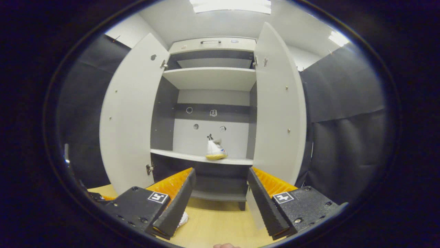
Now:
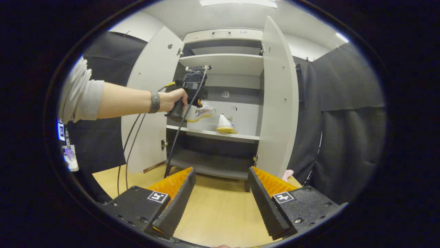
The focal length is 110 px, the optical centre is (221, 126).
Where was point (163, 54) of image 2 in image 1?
[145, 66]
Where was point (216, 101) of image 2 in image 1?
[203, 120]
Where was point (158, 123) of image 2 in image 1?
[141, 145]
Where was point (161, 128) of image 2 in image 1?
[145, 152]
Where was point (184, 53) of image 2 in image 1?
[168, 66]
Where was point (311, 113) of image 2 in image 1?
hidden
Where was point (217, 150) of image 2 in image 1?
[206, 173]
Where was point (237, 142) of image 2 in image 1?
[228, 164]
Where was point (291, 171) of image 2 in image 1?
hidden
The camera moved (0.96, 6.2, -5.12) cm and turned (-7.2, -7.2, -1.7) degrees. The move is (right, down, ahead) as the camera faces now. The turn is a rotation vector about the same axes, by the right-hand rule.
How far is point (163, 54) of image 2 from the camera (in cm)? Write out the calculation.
In image 1: (145, 66)
Lens distortion: too large to triangulate
Depth by eye ≈ 36.3 cm
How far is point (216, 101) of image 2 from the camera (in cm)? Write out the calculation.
In image 1: (203, 120)
Lens distortion: too large to triangulate
Depth by eye ≈ 75.0 cm
